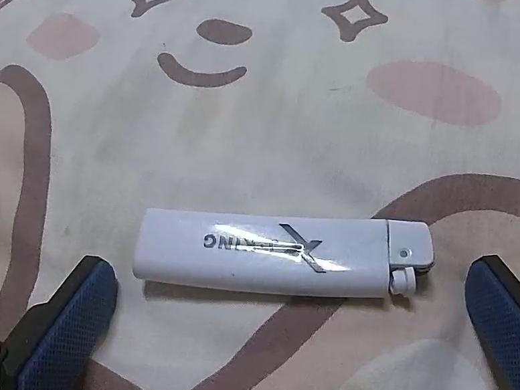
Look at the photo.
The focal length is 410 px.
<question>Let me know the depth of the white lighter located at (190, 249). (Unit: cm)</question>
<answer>10.0 cm</answer>
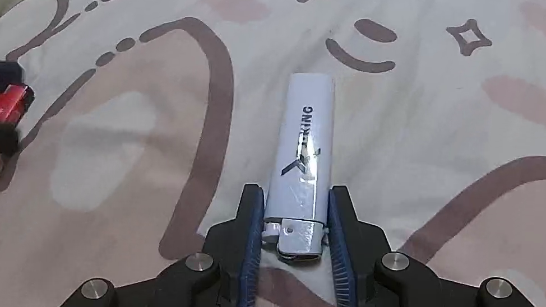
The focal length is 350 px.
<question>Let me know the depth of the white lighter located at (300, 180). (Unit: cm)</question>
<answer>11.7 cm</answer>
